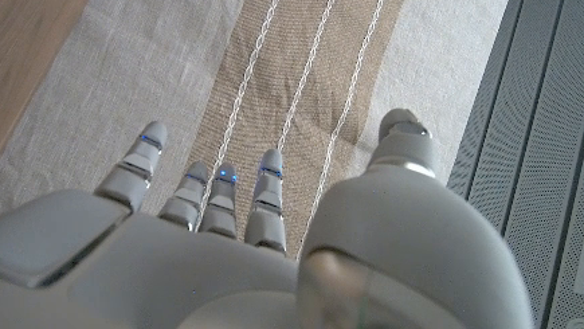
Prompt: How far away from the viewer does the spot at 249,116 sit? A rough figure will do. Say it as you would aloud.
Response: Twenty-two inches

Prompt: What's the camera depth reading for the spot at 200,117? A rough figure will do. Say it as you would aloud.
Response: Twenty-one inches

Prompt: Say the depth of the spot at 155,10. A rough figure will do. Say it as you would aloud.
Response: Twenty inches

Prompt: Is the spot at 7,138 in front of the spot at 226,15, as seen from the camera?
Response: Yep

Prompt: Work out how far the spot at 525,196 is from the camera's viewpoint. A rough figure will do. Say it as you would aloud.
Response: Fifty-one inches

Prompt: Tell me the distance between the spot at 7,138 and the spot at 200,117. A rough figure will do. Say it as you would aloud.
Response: Eleven inches

